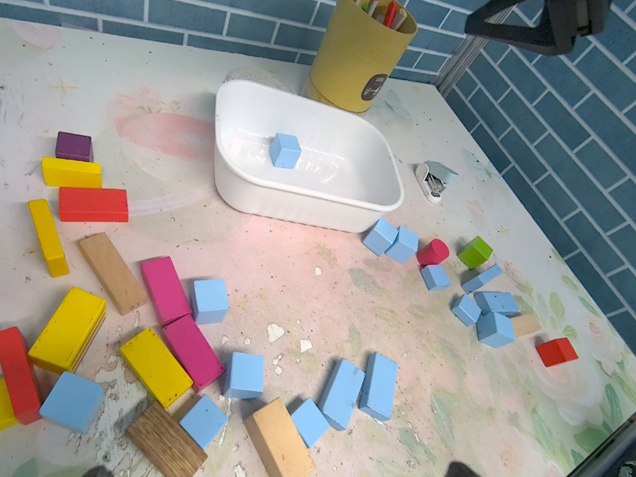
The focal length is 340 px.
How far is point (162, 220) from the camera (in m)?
0.357
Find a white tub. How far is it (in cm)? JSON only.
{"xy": [339, 162], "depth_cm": 51.4}
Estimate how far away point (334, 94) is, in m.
0.492
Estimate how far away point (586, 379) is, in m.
0.500
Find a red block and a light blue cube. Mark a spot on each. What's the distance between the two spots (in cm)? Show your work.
Red block: at (8, 340), depth ≈ 23.7 cm
Light blue cube: at (72, 405), depth ≈ 23.4 cm
Gap across the image ≈ 6.3 cm
Depth gap = 23.7 − 23.4 = 0.3 cm
Straight-line distance = √(gap across the image² + depth gap²) = √(6.3² + 0.3²) = 6.3 cm
